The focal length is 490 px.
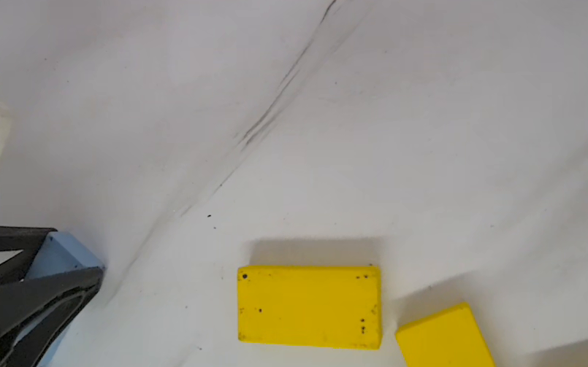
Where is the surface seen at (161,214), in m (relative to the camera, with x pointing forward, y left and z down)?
(0.242, 0.067, 0.015)

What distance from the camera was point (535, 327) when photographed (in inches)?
7.70

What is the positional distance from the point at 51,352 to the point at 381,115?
0.665 feet

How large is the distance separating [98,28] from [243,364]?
0.180 metres

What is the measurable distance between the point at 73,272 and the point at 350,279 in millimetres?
124

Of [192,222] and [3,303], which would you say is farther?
[192,222]

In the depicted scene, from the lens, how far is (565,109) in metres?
0.201

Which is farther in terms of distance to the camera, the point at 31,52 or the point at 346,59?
the point at 31,52

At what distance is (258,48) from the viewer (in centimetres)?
23.7

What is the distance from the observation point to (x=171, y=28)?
25.0 cm

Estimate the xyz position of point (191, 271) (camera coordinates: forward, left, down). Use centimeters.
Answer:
(23.5, 5.1, 4.0)

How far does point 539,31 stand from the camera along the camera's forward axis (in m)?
0.206

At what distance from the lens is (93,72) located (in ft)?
0.853

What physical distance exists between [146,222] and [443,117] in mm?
148

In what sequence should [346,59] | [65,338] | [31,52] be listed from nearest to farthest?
[346,59] → [65,338] → [31,52]

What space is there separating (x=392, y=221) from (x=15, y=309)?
0.502 ft

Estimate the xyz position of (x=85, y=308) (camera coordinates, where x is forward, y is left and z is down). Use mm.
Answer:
(248, 110, 61)

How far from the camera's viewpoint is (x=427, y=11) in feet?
0.717

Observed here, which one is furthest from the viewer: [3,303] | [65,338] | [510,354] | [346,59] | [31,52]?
[31,52]

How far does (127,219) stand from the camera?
246 millimetres

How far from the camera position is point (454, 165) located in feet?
0.686

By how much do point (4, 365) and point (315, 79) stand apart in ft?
0.566

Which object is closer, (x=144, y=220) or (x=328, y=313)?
(x=328, y=313)
